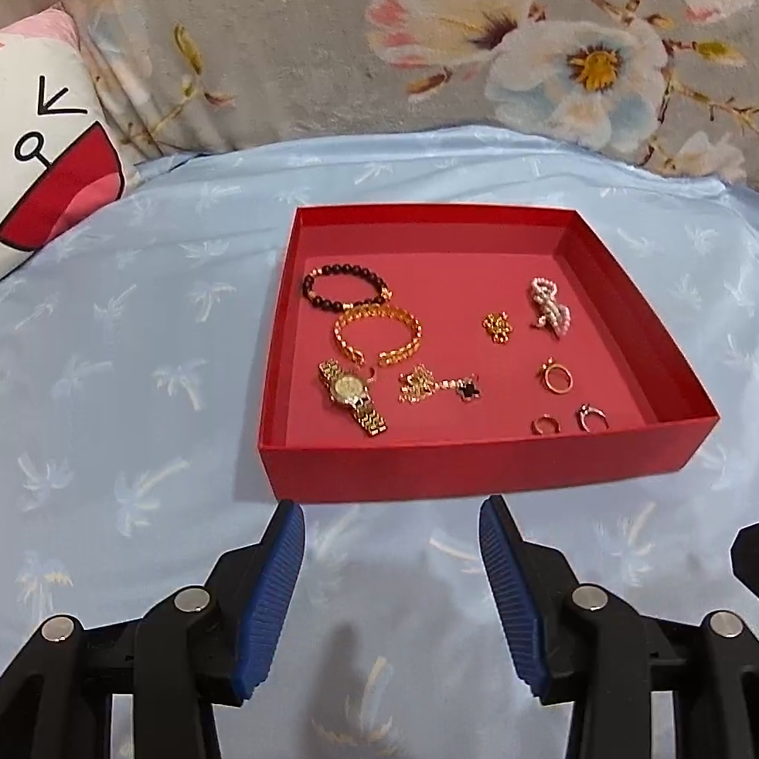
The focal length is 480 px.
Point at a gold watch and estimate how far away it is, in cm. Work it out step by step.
Location: (348, 389)
Endpoints: (320, 364), (386, 426)
Size in pixels = √((386 − 320)² + (426 − 364)²) = 91 px
Actual size ≈ 5.4 cm
Depth = focal length × actual size / size in pixels = 480 × 5.4 / 91 = 28.5 cm
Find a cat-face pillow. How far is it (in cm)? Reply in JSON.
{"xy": [25, 162], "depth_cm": 35.7}
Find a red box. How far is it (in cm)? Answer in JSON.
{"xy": [450, 263], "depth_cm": 38.9}
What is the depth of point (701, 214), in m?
0.444
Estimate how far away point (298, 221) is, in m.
0.355
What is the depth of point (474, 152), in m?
0.488
